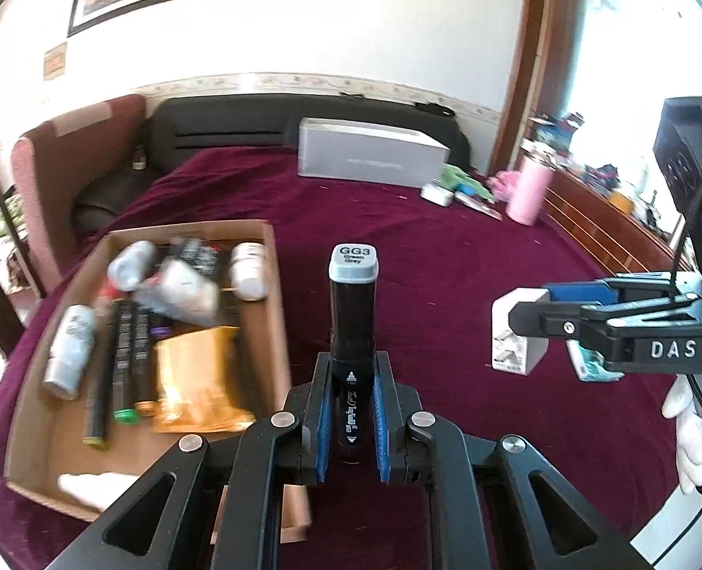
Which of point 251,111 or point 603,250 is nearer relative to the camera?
point 603,250

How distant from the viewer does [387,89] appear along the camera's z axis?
4.889ft

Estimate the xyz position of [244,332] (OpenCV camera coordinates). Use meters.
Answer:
(-0.086, 0.039, 0.231)

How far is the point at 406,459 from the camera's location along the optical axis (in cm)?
6.6

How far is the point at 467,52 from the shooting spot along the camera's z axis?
1350 millimetres

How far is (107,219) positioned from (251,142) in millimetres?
799

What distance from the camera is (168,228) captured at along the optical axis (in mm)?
286

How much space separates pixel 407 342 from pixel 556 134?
139.9cm

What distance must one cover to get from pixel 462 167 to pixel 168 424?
1.761 m

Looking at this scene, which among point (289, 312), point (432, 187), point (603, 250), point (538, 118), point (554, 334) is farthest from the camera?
point (538, 118)

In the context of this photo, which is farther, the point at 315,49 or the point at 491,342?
the point at 315,49

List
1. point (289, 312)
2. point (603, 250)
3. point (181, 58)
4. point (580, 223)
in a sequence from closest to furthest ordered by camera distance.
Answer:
1. point (289, 312)
2. point (603, 250)
3. point (580, 223)
4. point (181, 58)

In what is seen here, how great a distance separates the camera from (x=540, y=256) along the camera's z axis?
17.88 inches

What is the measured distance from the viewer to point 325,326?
0.859ft

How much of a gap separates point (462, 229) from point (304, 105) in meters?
1.284

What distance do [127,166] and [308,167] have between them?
1.257 metres

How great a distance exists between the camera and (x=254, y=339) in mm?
231

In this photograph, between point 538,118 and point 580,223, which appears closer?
point 580,223

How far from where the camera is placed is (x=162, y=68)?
1.157 meters

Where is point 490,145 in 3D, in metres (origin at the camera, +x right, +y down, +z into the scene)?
(0.967, -0.963, 1.750)

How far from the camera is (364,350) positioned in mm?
100

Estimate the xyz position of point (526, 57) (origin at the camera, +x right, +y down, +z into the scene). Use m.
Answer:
(1.019, -1.318, 1.130)

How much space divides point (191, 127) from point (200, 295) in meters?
1.501
